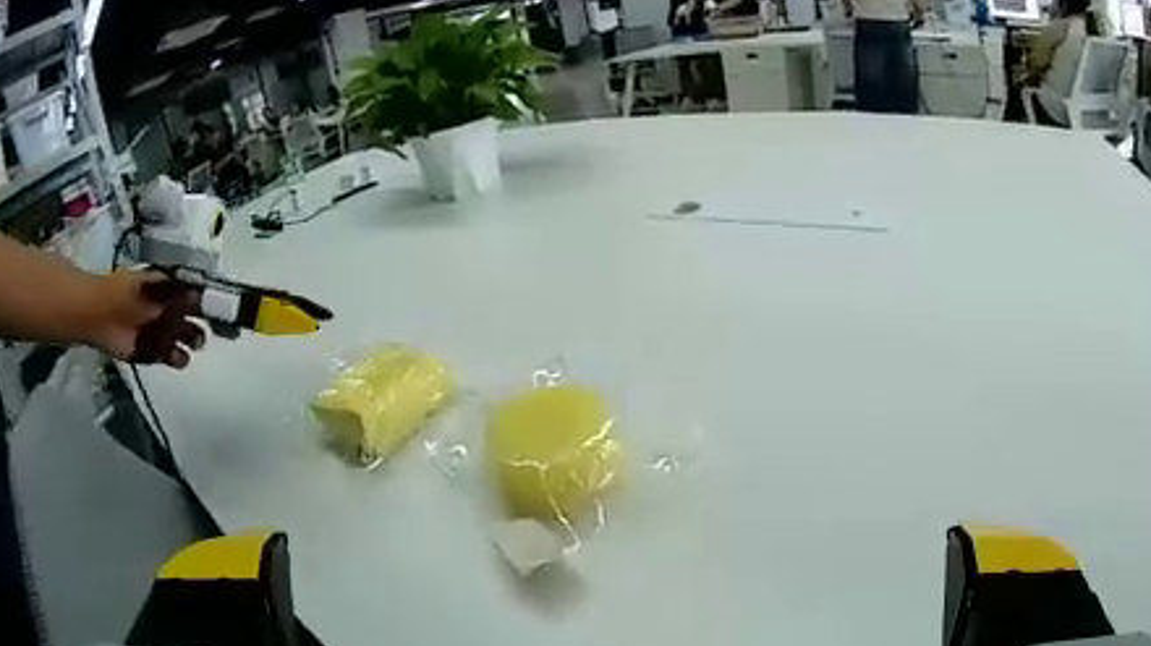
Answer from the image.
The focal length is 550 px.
If the true camera distance of the potted plant at <438, 90> were mistakenly recorded as the distance of the round yellow block at <553, 448>, would the recorded value for the round yellow block at <553, 448> be too high or too low?
a) too low
b) too high
-> b
Which statement about distance from the camera is false: the round yellow block at <553, 448> is nearer or the potted plant at <438, 90> is nearer?
a) the round yellow block is nearer
b) the potted plant is nearer
-> b
